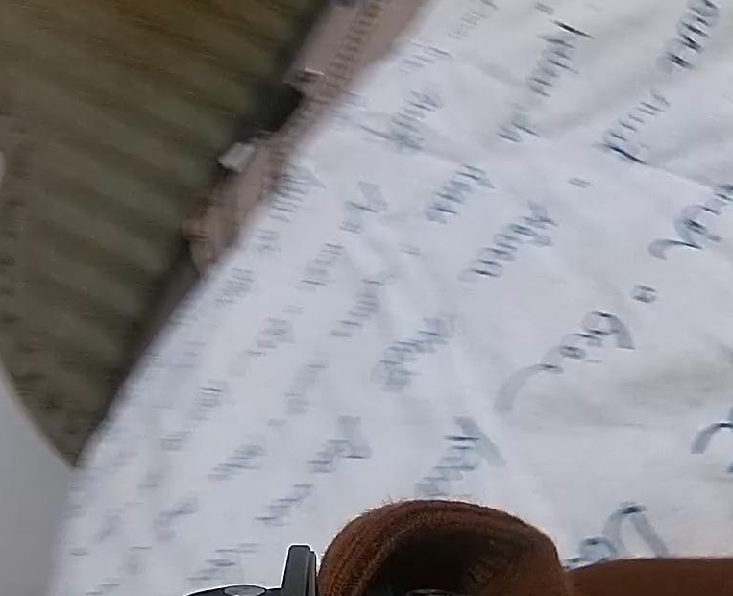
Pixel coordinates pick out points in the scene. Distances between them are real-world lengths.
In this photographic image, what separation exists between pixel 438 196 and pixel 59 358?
2.820ft

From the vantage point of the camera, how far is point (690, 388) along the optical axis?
0.596ft

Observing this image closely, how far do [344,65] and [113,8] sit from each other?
1.601 feet

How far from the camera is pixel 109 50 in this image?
44.51 inches

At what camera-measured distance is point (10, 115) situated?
1055 mm

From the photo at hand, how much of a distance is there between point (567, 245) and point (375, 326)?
14.1 centimetres

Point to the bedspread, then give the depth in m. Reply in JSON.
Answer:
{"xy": [720, 115], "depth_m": 0.221}

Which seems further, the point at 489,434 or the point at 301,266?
the point at 301,266

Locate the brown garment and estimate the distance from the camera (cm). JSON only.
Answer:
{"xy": [439, 542], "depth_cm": 12.2}

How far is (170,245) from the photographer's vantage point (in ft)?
3.80

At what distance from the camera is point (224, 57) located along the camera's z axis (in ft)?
3.99

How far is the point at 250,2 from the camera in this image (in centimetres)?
123.9

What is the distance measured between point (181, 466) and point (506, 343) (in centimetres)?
32.4

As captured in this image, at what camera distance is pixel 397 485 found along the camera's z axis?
28.9cm

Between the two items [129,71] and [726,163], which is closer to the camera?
[726,163]

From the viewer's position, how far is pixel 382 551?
115 millimetres

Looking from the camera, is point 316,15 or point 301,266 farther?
point 316,15

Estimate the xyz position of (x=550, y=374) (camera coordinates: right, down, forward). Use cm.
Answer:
(6.1, 2.4, 23.6)

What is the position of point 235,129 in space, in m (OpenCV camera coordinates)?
(-0.221, -0.295, 1.221)
